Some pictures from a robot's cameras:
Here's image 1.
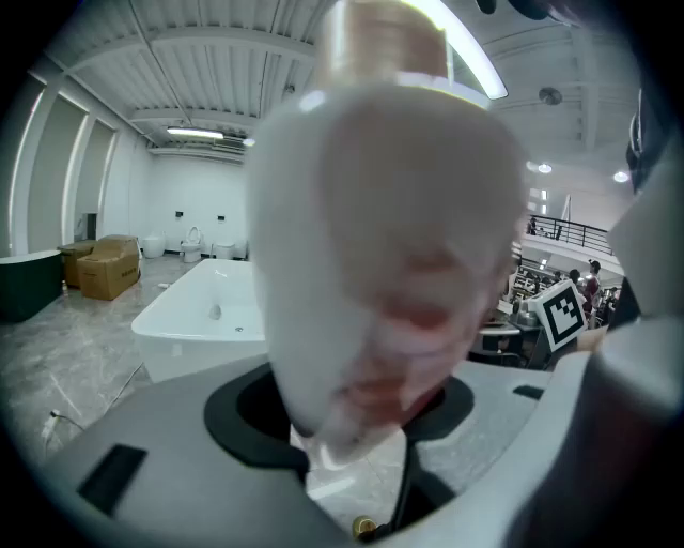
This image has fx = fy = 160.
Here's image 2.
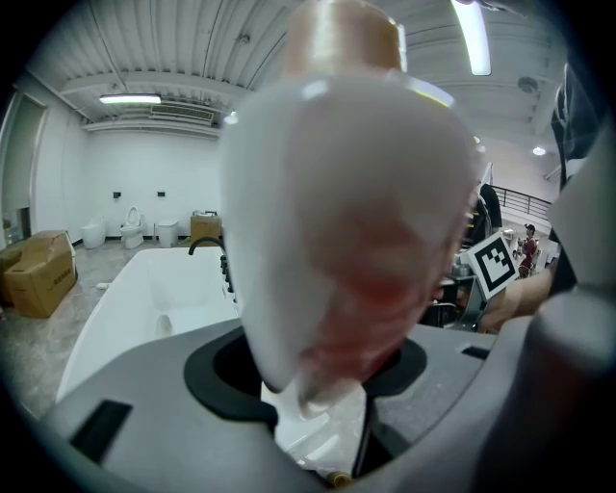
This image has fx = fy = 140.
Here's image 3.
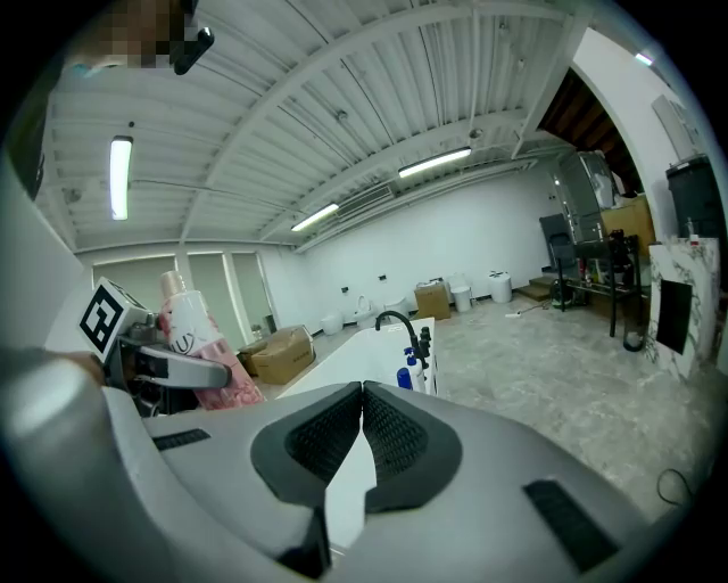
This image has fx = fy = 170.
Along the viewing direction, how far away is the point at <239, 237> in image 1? Approximately 3.68m
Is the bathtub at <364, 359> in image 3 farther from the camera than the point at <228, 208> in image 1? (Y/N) N
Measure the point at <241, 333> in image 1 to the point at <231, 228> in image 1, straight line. Approximately 3.41m
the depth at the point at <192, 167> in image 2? Approximately 2.53m
